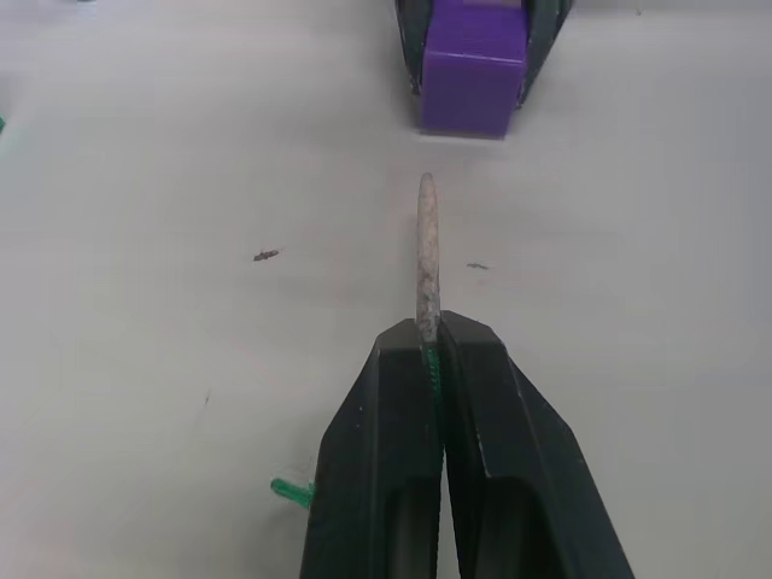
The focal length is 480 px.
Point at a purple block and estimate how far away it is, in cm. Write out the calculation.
Position in the image: (475, 41)
Edges: (423, 65), (525, 70)
Size in pixels = sqrt((525 - 423)^2 + (70 - 65)^2) = 102 px
True size: about 2.9 cm
Depth = focal length * true size / size in pixels = 480 * 2.9 / 102 = 13.6 cm
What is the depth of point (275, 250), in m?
0.136
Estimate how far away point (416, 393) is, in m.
0.069
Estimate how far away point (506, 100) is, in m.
0.142
